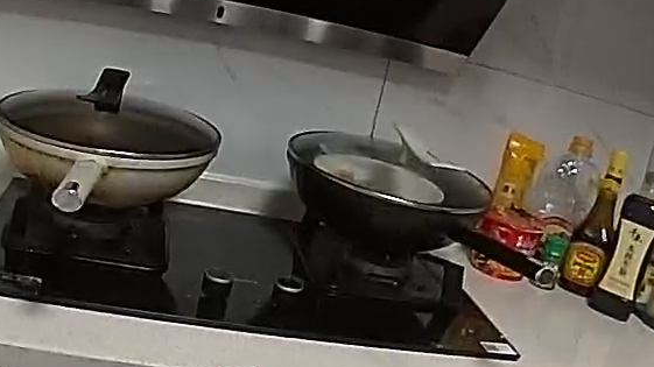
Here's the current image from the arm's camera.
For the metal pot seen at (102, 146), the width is 174 mm.
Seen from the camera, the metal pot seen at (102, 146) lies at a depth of 910 mm.
